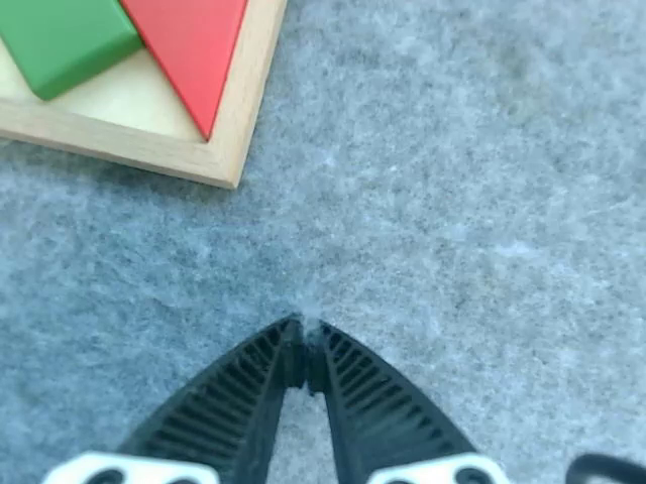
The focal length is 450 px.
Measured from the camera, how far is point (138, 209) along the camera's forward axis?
0.453 ft

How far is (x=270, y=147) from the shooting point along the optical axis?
0.466 ft

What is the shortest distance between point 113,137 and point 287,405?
0.299 ft

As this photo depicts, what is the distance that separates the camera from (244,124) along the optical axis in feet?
0.438

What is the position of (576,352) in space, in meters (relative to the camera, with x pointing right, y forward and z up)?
(0.073, 0.137, -0.033)

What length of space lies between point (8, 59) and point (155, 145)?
0.058 meters

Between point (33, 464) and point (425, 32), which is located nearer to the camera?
point (33, 464)

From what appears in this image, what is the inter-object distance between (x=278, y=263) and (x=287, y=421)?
0.045 metres

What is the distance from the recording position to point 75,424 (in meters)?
0.128

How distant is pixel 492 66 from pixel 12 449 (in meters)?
0.184

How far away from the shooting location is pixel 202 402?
9.1 centimetres

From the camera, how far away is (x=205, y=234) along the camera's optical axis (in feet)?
0.452

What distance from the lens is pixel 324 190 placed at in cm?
14.1

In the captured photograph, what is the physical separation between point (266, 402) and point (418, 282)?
62 mm

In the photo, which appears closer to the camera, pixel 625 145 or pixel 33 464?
pixel 33 464

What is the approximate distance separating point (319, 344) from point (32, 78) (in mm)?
112

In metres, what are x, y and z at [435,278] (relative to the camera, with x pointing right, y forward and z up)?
(0.031, 0.138, -0.011)

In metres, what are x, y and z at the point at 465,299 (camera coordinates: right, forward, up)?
(0.040, 0.138, -0.017)

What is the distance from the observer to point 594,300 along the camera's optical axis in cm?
14.0

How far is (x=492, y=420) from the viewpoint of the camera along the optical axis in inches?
5.25
